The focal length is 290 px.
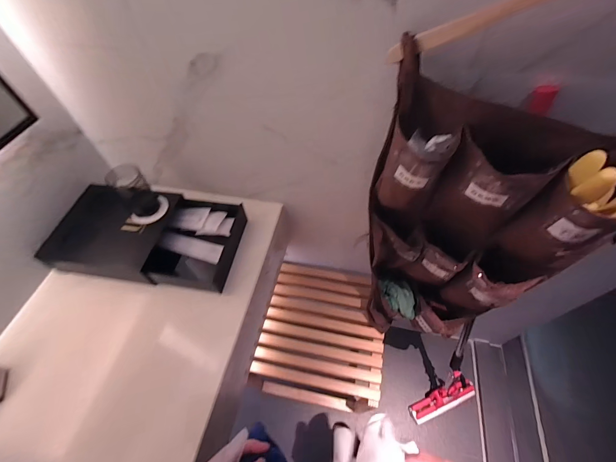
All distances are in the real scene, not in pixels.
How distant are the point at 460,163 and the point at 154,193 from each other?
2.206ft

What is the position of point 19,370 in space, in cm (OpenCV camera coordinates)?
(-59.7, 28.9, 59.9)

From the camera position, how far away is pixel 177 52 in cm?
54.7

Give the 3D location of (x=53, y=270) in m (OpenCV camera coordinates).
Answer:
(-0.629, 0.097, 0.716)

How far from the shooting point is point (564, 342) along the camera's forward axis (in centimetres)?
124.3

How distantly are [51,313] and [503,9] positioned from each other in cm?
100.3

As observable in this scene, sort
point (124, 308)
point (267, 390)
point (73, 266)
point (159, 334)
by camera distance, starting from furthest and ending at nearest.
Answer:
1. point (267, 390)
2. point (159, 334)
3. point (124, 308)
4. point (73, 266)

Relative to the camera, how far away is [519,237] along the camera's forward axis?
20.55 inches

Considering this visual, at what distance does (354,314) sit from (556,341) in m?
1.00

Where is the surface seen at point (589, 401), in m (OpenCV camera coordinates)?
(1.083, 0.655, 1.114)

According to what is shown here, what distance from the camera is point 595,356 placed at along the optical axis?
1167 mm

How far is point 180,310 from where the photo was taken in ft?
3.70

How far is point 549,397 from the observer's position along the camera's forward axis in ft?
3.87

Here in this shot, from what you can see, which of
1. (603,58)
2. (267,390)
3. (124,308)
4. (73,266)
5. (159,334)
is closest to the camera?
(603,58)

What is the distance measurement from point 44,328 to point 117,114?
0.52 meters

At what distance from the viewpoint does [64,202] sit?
78.0 cm

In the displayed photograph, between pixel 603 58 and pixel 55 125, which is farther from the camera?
pixel 55 125

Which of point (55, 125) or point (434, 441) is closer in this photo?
point (55, 125)

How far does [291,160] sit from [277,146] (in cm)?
4.8

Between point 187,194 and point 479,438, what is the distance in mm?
1383

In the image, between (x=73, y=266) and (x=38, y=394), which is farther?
(x=73, y=266)

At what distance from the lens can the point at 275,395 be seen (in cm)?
125.0

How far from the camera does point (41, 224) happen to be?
2.365ft
